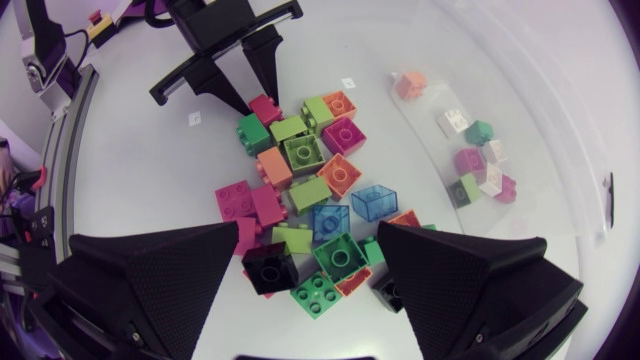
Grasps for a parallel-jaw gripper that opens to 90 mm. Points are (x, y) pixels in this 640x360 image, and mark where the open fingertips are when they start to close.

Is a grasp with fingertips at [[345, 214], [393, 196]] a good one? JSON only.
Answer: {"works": true}

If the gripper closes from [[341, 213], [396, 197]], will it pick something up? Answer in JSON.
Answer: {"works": true}

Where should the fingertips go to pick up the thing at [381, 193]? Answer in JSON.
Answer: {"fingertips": [[348, 223], [390, 187]]}

